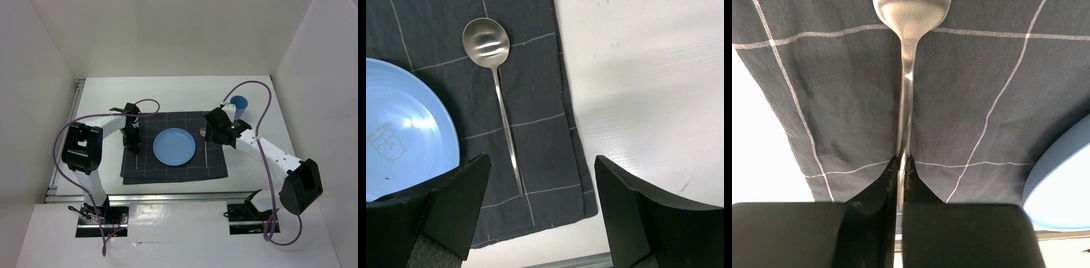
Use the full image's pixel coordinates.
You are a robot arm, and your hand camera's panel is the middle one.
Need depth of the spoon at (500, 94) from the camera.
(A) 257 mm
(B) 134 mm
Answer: (A)
